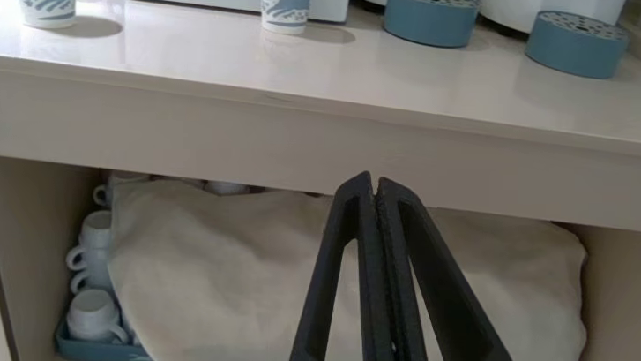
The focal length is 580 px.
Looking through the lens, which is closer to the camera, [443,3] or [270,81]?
[270,81]

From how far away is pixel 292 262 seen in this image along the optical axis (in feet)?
2.646

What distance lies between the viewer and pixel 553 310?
839 mm

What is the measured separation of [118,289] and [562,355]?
652 millimetres

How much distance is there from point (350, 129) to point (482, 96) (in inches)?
6.15

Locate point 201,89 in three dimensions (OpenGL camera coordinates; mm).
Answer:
(-108, 83, -535)

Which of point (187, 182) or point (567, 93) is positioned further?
point (187, 182)

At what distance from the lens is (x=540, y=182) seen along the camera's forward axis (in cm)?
59.1

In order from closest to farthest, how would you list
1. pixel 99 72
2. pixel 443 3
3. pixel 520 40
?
pixel 99 72 < pixel 443 3 < pixel 520 40

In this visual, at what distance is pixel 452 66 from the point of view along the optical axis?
0.682 m

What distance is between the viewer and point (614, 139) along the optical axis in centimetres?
56.3

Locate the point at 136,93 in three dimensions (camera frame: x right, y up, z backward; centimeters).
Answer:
(-16.8, 8.0, -53.7)

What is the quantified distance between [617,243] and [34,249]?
80.0cm

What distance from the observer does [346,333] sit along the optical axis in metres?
0.763

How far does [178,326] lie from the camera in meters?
0.794

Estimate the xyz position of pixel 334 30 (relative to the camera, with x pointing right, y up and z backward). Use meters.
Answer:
(0.019, 0.189, -0.743)

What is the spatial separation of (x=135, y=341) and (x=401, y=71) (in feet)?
1.777

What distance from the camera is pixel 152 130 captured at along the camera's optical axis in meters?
0.557

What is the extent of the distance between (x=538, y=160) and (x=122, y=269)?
0.561 m

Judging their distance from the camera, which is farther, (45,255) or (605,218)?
(45,255)

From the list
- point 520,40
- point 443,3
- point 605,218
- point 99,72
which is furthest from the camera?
point 520,40

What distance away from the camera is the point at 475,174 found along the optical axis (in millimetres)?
585

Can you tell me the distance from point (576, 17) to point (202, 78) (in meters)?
0.542
